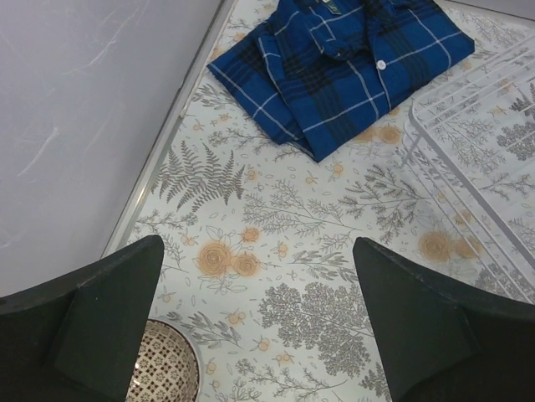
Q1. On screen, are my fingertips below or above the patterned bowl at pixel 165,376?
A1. In the image, the fingertips are above the patterned bowl at pixel 165,376.

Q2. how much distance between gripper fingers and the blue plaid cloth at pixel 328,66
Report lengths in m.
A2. About 0.375m from the blue plaid cloth at pixel 328,66.

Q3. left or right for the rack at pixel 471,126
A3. Right!

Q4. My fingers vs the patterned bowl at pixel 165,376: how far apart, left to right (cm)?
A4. 9.4cm to the left, more or less.

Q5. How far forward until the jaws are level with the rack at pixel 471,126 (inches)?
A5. Around 11.4in to go.

